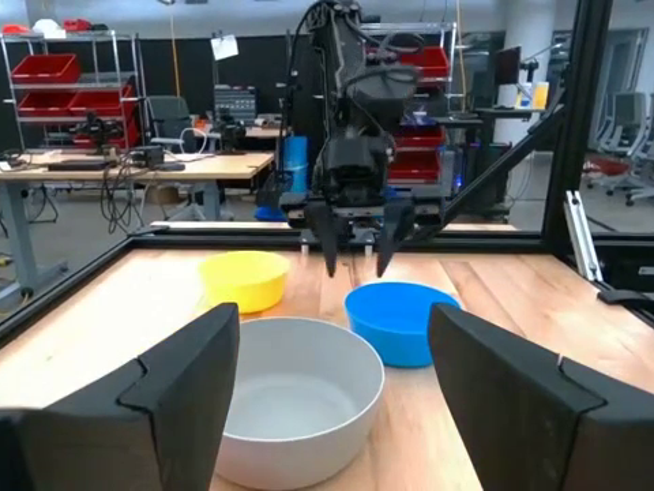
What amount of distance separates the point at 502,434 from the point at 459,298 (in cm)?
53.9

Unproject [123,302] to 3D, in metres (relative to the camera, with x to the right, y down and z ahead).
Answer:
(-0.270, 0.075, 0.565)

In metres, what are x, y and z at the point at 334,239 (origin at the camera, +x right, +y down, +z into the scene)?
(0.008, -0.007, 0.511)

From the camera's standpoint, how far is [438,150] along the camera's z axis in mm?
3681

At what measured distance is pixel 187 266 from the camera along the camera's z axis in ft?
2.277

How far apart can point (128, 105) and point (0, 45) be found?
1833 millimetres

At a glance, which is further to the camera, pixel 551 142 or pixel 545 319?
pixel 551 142

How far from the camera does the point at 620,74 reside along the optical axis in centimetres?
443.5

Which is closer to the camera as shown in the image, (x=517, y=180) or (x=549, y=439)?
(x=549, y=439)

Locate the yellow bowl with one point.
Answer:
(245, 278)

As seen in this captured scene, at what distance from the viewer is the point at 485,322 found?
0.306ft

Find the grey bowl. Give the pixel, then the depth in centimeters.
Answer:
[293,396], 38.5 centimeters

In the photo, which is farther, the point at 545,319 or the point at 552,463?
the point at 545,319

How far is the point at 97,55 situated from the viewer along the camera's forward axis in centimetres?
401.6

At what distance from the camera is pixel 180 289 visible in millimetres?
607

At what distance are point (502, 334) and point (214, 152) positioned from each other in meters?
2.810

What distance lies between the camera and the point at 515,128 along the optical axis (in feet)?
12.076

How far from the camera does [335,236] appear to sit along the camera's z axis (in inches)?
20.26

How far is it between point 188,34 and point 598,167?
4170mm
